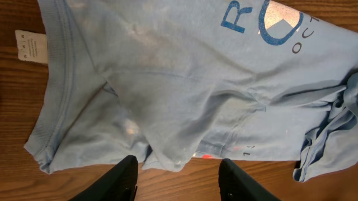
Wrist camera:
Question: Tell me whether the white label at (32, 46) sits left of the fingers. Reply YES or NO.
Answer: YES

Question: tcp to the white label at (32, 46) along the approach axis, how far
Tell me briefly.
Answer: The white label at (32, 46): 97 millimetres.

